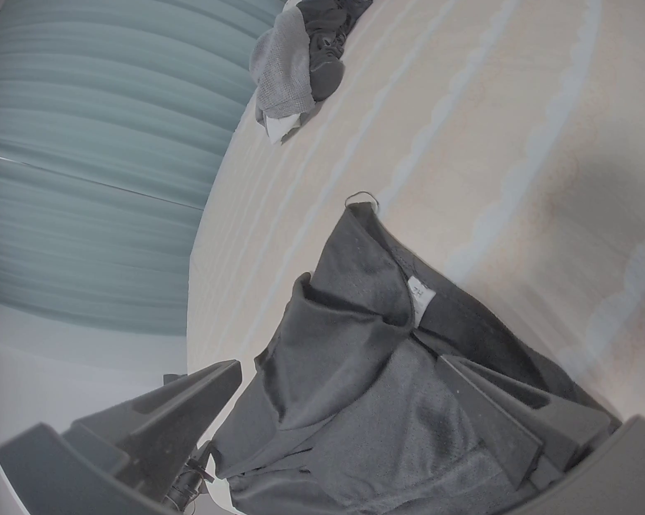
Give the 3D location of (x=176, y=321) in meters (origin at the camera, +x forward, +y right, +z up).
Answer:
(2.108, -1.646, -0.719)

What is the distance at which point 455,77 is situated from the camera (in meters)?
0.118

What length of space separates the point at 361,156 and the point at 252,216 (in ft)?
0.871

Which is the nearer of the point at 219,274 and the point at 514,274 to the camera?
the point at 514,274

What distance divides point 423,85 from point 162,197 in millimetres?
1711

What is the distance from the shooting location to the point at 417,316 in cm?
11.7

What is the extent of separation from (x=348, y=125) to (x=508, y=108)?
0.162m

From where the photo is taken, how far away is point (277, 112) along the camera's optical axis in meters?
0.276

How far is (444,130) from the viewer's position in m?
0.124

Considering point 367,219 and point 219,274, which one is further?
point 219,274

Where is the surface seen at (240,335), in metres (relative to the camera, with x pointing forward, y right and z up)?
(0.346, -0.142, -0.133)

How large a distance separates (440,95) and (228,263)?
487 millimetres

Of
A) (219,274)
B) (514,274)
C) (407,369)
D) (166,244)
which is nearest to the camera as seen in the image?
(514,274)

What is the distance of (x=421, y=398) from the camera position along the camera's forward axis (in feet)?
0.308

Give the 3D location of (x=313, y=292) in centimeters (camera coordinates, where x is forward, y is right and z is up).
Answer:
(18.9, -0.8, -3.1)

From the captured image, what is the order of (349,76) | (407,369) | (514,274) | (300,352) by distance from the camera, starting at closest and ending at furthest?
1. (514,274)
2. (407,369)
3. (300,352)
4. (349,76)

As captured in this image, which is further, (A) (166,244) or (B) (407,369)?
(A) (166,244)

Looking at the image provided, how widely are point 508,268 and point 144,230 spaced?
197.8 centimetres

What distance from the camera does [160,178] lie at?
3.995 ft

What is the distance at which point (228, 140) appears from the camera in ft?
4.114

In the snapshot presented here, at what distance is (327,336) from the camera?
165 mm

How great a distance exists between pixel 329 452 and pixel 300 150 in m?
0.344

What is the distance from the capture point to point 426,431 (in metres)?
0.085
